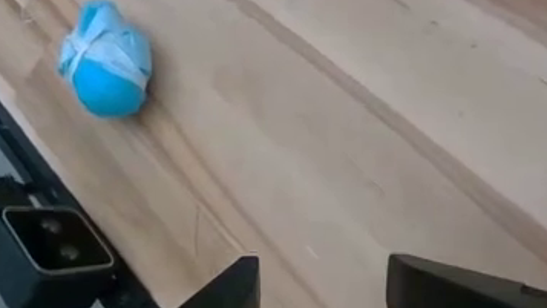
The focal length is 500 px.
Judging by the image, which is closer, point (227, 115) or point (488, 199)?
point (488, 199)

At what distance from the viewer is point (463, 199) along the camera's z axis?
0.185m

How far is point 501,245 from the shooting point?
0.579 feet

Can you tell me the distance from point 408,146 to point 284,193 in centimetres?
5.6

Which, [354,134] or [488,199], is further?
[354,134]

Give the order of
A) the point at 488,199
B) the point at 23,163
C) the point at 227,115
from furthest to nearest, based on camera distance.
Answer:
the point at 23,163, the point at 227,115, the point at 488,199

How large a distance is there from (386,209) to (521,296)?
12.7cm

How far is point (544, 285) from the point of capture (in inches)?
6.63

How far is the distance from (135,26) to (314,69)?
0.357 ft

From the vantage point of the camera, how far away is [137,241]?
9.76 inches

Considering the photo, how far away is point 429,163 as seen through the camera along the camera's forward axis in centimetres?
19.2

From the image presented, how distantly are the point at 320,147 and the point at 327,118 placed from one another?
13mm

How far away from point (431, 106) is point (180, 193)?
0.122 meters

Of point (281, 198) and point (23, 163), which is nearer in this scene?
point (281, 198)

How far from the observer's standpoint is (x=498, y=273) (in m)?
0.175

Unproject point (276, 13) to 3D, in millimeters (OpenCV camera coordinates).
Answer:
(1, -64, 233)

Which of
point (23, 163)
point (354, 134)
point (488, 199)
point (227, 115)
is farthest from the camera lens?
point (23, 163)

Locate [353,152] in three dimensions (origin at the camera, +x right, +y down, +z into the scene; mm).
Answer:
(33, 0, 206)

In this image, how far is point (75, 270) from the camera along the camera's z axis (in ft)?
0.712

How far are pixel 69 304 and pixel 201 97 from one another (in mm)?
114

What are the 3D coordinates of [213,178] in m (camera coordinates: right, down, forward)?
(-0.028, 0.012, 0.234)

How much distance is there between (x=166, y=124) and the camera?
0.251m

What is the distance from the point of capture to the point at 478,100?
0.617ft
